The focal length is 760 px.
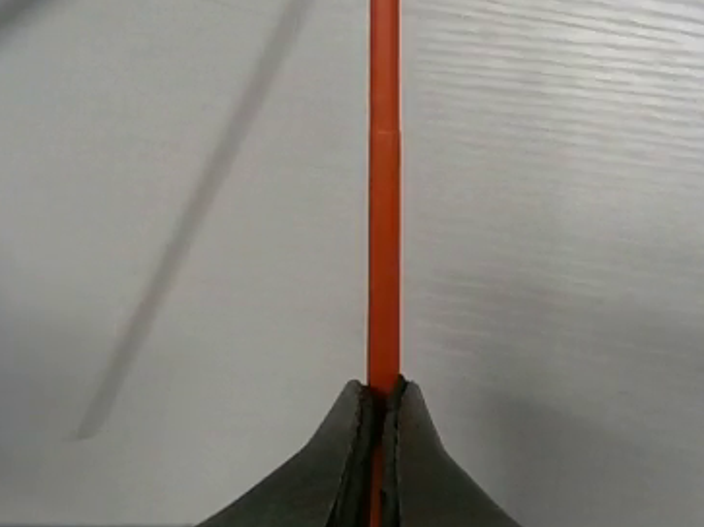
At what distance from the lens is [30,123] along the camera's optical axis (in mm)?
278

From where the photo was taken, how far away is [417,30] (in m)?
0.227

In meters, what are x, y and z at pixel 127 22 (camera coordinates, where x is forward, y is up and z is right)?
(0.261, 0.078, -0.073)

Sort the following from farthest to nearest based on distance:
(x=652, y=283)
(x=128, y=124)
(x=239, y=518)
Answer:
(x=128, y=124), (x=652, y=283), (x=239, y=518)

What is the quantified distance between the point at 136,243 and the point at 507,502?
15.0cm

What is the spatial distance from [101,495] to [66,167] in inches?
4.67

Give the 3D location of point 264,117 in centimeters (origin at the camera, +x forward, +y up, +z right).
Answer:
(24.6, 4.6, -2.7)

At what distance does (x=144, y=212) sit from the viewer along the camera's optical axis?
0.265 meters

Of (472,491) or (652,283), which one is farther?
(652,283)

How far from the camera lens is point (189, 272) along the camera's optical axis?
0.854 ft

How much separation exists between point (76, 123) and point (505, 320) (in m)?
0.160

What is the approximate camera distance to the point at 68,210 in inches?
10.83

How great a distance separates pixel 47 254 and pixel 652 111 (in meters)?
0.208

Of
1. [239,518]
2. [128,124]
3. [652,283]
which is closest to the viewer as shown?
[239,518]

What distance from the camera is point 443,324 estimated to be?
0.231 meters

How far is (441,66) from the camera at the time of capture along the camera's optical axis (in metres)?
0.225

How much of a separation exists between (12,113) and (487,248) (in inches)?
6.88

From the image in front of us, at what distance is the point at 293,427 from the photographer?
0.826ft

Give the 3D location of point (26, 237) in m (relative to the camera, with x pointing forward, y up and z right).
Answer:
(0.282, 0.009, -0.116)

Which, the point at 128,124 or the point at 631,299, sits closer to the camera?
the point at 631,299

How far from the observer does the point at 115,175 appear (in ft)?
0.877

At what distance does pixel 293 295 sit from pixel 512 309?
7.1 centimetres
